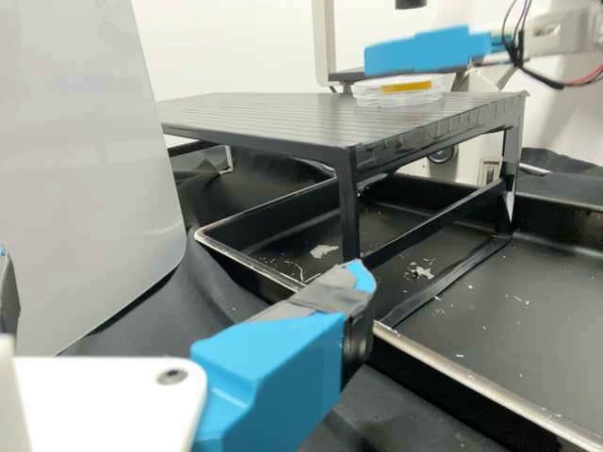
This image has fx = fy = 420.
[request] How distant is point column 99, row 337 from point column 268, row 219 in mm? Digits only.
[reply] 209
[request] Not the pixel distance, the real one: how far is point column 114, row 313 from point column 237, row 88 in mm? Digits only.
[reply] 825
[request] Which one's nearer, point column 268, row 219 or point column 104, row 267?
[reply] point column 104, row 267
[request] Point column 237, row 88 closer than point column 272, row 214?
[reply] No
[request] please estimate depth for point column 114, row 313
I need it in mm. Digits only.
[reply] 365
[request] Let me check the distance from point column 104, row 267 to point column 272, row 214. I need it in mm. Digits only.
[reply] 191
